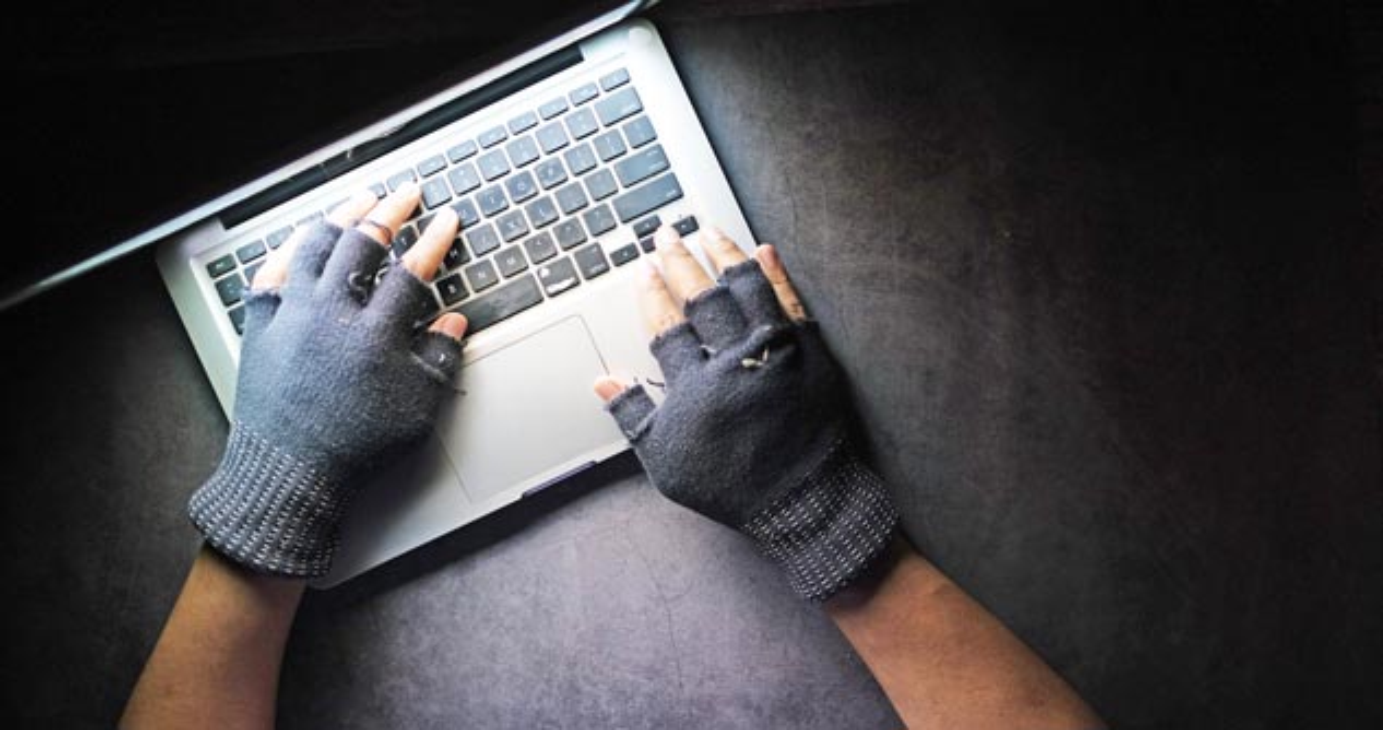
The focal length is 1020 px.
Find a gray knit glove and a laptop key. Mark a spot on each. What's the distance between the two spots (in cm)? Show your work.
Gray knit glove: at (320, 403), depth ≈ 57.3 cm
Laptop key: at (501, 304), depth ≈ 57.7 cm
Difference across the image ≈ 11.6 cm
Depth difference = 57.7 − 57.3 = 0.4 cm
Straight-line distance = √(difference across the image² + depth difference²) = √(11.6² + 0.4²) = 11.6 cm
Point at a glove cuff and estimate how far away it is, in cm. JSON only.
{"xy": [829, 525], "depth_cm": 57.8}
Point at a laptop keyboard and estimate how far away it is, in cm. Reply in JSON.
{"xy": [521, 204], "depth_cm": 57.3}
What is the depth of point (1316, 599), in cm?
61.6
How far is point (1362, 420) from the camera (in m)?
0.616
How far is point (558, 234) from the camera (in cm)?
57.2
